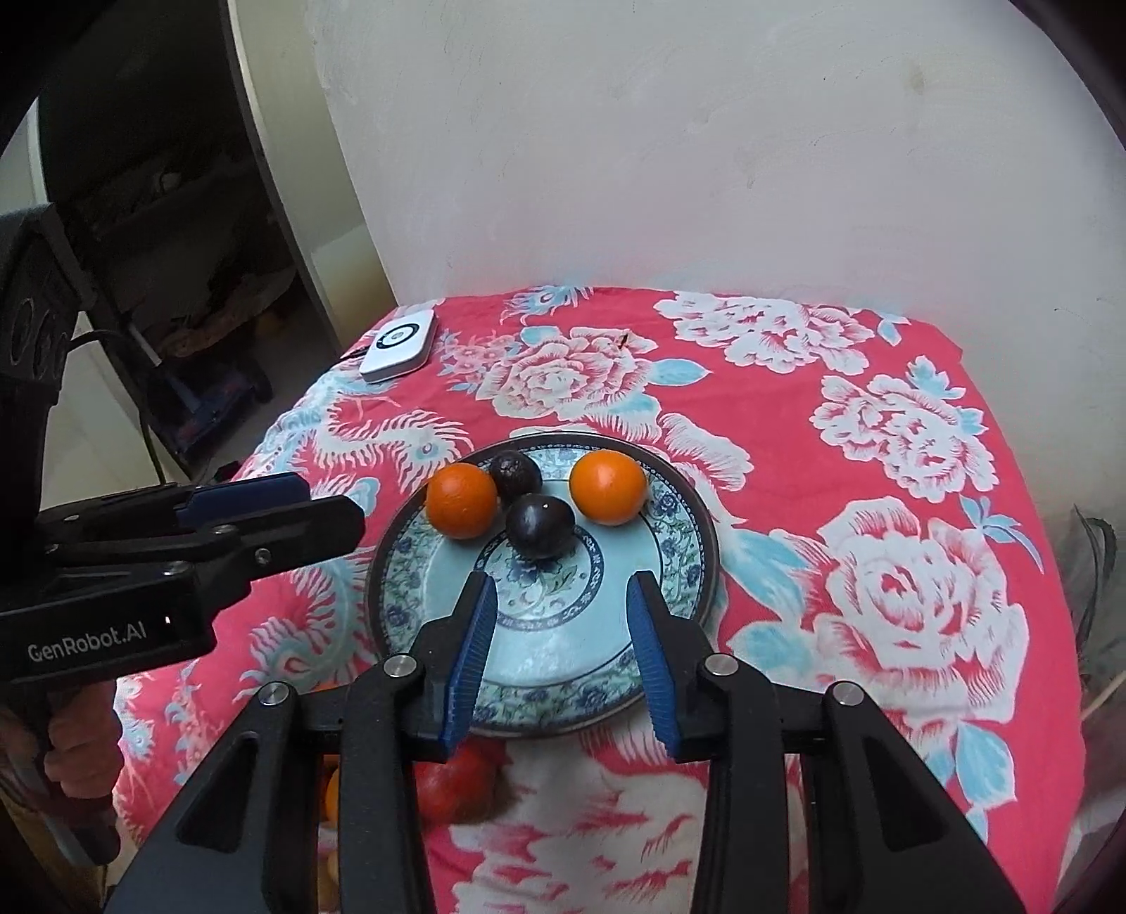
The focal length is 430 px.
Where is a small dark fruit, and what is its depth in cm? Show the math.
Pixel: (541, 522)
Edges: (506, 527), (573, 527)
Apparent span = 573 − 506 = 67 px
Physical span ≈ 2.8 cm
Depth = focal length × physical span / apparent span = 430 × 2.8 / 67 = 18.0 cm
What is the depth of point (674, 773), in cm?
11.4
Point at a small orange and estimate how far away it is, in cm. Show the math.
Pixel: (607, 484)
Edges: (571, 468), (643, 504)
Apparent span = √((643 − 571)² + (504 − 468)²) = 80 px
Physical span ≈ 3.3 cm
Depth = focal length × physical span / apparent span = 430 × 3.3 / 80 = 17.7 cm
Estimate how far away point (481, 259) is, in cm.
37.6
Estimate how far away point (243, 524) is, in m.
0.094
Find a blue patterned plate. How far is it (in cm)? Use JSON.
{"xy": [561, 668], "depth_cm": 14.6}
